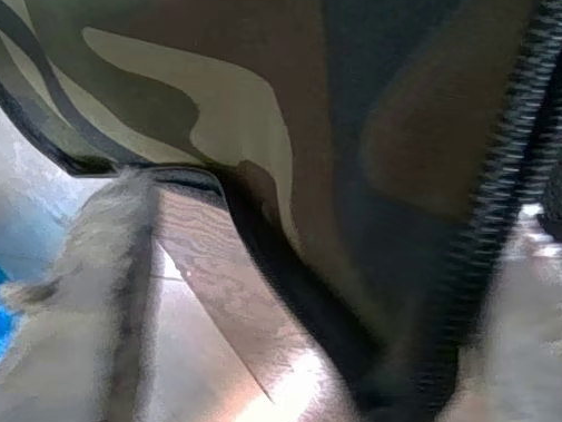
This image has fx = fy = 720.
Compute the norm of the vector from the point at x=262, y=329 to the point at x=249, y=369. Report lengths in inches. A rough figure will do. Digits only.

5

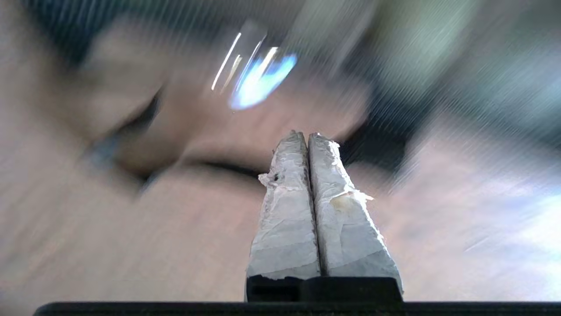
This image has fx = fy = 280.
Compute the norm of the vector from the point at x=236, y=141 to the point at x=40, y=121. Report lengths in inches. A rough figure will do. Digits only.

8

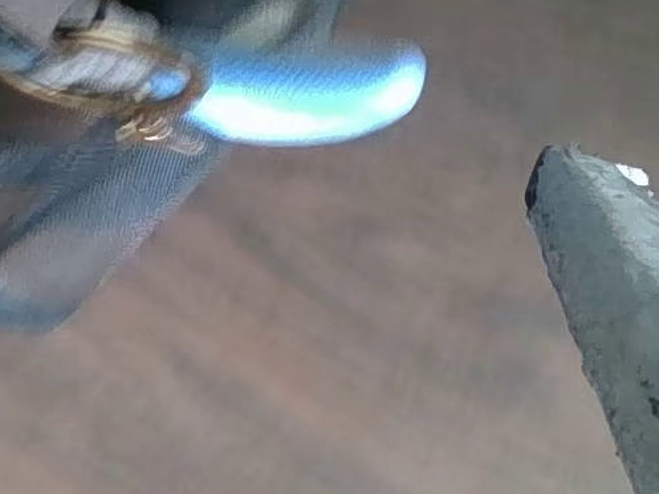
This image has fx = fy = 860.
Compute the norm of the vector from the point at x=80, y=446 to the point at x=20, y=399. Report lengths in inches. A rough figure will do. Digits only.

1

